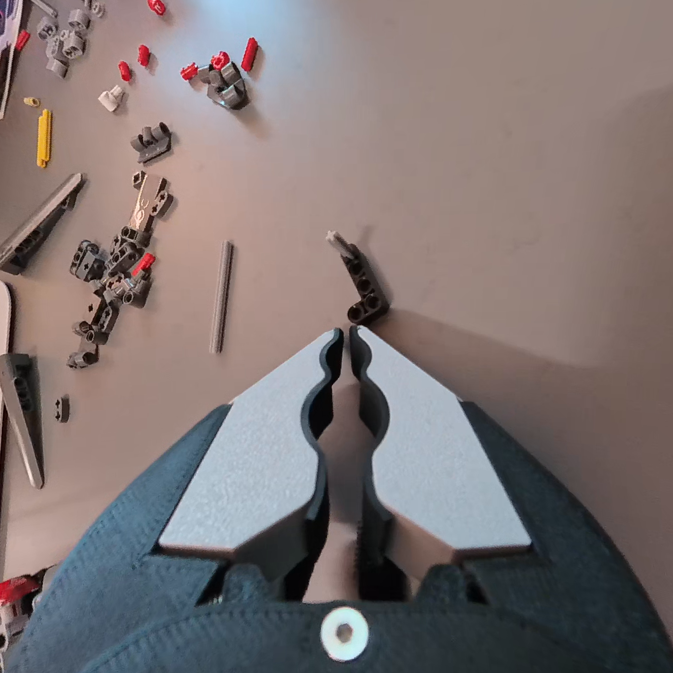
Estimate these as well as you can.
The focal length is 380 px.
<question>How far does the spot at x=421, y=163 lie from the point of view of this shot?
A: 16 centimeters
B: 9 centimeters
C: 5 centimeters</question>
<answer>A</answer>
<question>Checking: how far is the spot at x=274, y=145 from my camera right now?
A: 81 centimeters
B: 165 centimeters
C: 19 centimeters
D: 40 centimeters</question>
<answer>C</answer>
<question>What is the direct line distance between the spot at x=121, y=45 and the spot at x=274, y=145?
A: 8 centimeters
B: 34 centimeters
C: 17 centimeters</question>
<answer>C</answer>
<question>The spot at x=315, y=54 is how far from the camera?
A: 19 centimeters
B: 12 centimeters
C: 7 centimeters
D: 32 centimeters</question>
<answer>A</answer>
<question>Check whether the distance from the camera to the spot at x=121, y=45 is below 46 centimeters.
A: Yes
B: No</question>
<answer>A</answer>
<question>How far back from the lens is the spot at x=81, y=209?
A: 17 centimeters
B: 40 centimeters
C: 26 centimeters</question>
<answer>C</answer>
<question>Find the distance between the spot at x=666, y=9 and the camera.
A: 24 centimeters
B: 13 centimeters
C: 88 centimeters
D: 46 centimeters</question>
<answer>B</answer>
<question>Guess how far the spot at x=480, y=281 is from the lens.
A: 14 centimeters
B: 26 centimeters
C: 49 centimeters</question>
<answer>A</answer>
